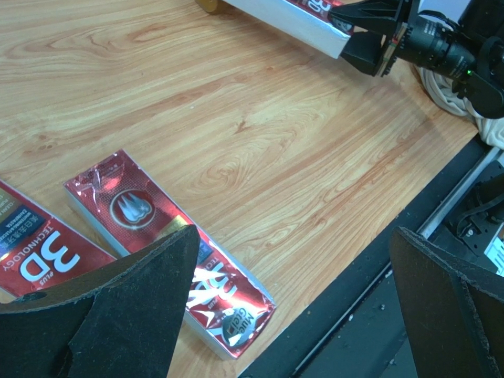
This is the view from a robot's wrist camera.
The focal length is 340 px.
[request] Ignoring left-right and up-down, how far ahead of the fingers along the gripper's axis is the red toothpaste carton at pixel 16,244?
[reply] about 4.1 cm
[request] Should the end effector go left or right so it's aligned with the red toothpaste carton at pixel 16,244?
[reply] left
